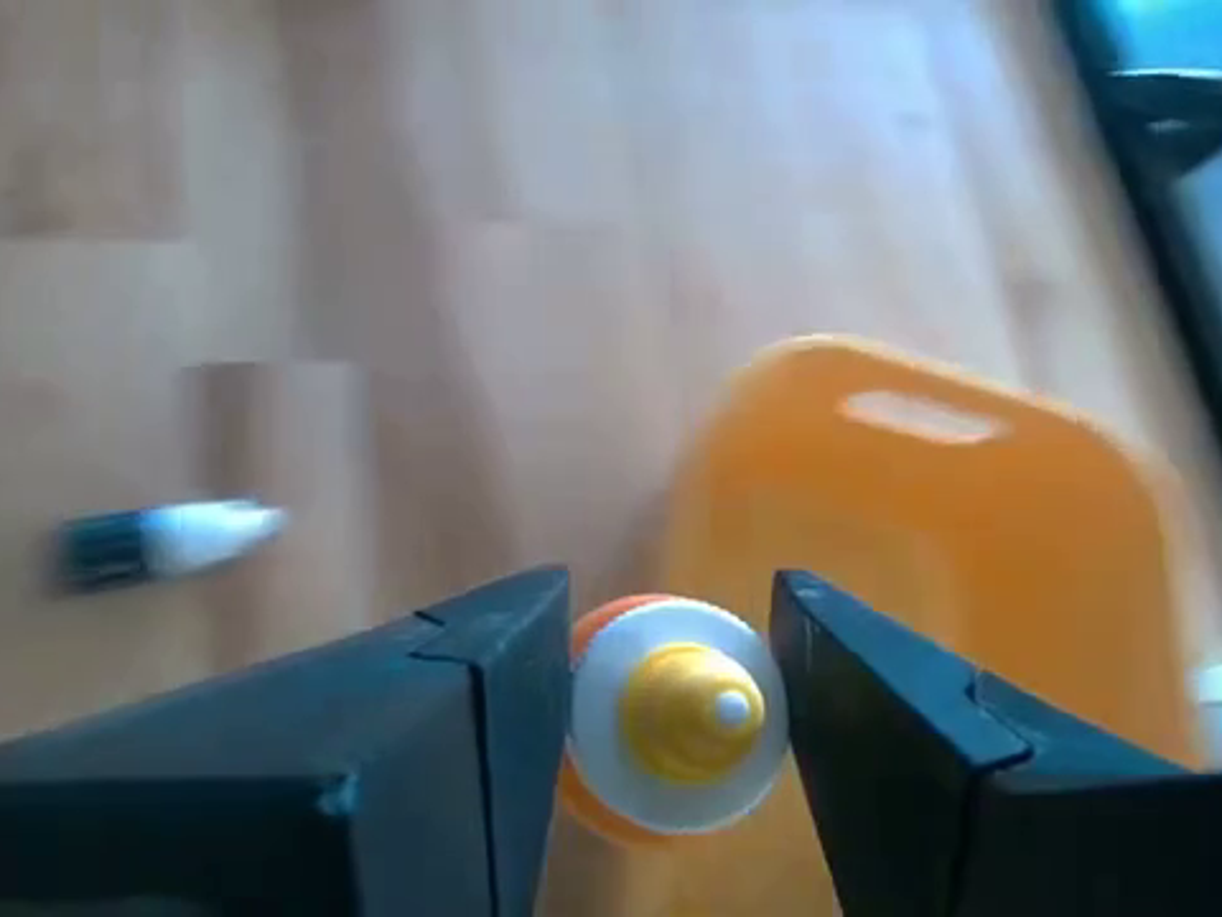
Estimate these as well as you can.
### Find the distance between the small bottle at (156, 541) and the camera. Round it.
Looks like 20 cm.

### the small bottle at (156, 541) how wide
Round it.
Something like 2 cm.

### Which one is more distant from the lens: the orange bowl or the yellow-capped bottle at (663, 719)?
My answer is the orange bowl.

